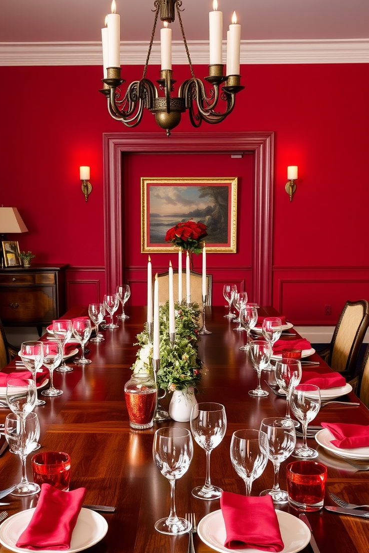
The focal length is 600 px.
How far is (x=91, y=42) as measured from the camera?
6.10 m

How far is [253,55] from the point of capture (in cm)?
630

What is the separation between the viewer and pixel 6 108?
6315 mm

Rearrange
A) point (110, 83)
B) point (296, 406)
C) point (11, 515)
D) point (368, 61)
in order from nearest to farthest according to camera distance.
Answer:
point (11, 515), point (296, 406), point (110, 83), point (368, 61)

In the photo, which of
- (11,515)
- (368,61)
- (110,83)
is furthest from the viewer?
(368,61)

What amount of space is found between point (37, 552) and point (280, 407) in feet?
3.84

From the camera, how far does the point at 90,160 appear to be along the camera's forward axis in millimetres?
6422

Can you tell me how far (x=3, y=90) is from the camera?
247 inches

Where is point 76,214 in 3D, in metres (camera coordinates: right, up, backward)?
(-1.16, 0.67, -6.47)

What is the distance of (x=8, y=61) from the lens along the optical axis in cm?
624

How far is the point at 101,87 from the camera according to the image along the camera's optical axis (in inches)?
247

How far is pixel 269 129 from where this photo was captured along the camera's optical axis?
6438mm

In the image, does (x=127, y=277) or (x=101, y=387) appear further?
(x=127, y=277)

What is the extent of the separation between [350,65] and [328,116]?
0.55 m

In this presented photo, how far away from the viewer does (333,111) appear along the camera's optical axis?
21.1 ft

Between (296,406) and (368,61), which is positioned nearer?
(296,406)

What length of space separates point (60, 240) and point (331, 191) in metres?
2.96

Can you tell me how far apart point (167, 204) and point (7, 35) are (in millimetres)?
2330

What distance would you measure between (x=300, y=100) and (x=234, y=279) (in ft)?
6.62

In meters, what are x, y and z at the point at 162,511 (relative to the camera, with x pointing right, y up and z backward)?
(-0.05, -0.55, -1.40)

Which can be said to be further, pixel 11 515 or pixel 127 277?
pixel 127 277

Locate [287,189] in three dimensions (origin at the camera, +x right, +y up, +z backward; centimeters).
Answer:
(108, 91, -642)

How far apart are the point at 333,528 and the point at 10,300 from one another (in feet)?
16.6
